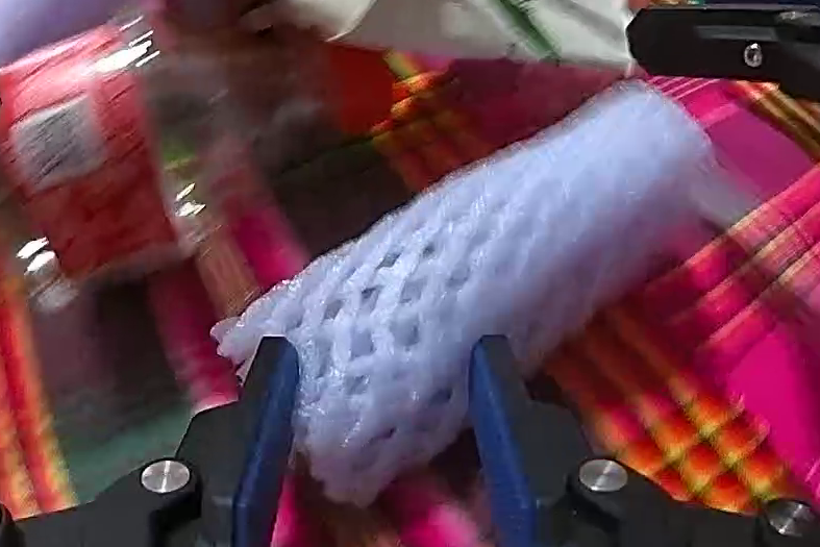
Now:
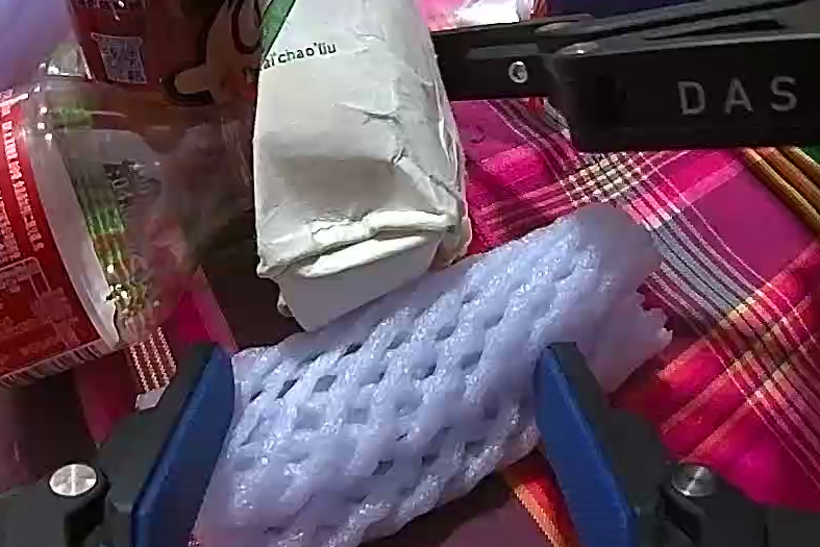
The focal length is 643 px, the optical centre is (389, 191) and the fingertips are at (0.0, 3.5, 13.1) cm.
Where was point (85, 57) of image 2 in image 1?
out of view
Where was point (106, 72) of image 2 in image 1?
[184, 11]
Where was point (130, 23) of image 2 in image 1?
out of view
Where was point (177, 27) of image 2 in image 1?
out of view
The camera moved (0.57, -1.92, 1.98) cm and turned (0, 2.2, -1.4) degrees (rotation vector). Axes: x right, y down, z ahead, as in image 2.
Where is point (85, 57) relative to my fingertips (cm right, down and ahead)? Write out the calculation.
Match in image 1: out of view, so can't triangulate
Depth ≈ 12.8 cm
Right of the camera ≈ -6.7 cm
Down from the camera ≈ -2.9 cm
From the fingertips = (right, down, depth) - fingertips = (-6.7, -2.9, 12.8) - (0.0, 3.5, 13.1) = (-6.7, -6.4, -0.3) cm
Between the fingers? no
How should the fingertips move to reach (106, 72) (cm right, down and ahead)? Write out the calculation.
Match in image 1: (184, 11)
Lens distortion: noticeable, but triangulation still works here
With the camera's turn undone = (184, 11) rotated by (0, -2.2, 1.4) degrees = (161, 3)
Shift in y = 3 - 72 = -69 px
Pixels from centre = 3 - 191 = -188 px
Depth = (focal length · move down - pixels from centre · move ahead) / shift = (643 · (-1.92) - (-188) · 1.98) / (-69) = (-1234.56 - (-372.24)) / (-69) = -862.32 / (-69) = 12.5 cm
Right of the camera ≈ -5.9 cm
Down from the camera ≈ -2.5 cm
From the fingertips = (right, down, depth) - fingertips = (-5.9, -2.5, 12.5) - (0.0, 3.5, 13.1) = (-5.9, -6.0, -0.6) cm
Between the fingers? no
